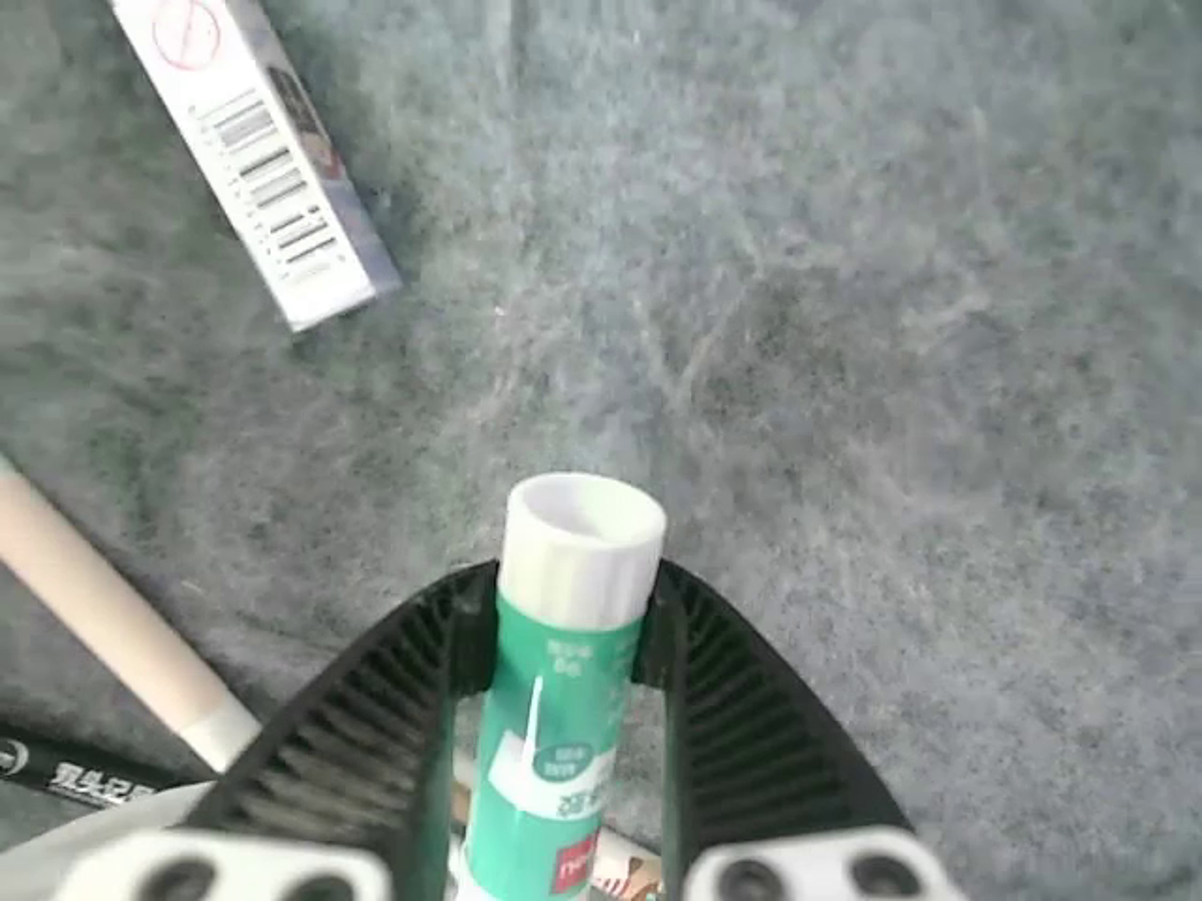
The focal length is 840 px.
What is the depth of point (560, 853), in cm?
12.4
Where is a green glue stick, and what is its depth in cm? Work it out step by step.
Location: (560, 734)
Edges: (492, 683), (624, 701)
Size in the image = sqrt((624 - 492)^2 + (701 - 683)^2) = 133 px
Actual size: about 1.9 cm
Depth = focal length * actual size / size in the image = 840 * 1.9 / 133 = 12.0 cm
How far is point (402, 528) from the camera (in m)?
0.163
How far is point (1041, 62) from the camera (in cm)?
14.0
